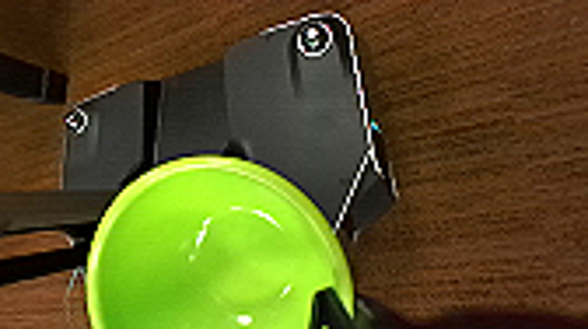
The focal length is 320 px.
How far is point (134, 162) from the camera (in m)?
0.598
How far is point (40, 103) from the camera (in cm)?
110.9
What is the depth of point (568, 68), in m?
0.602
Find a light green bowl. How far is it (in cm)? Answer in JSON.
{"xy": [215, 257], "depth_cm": 16.9}
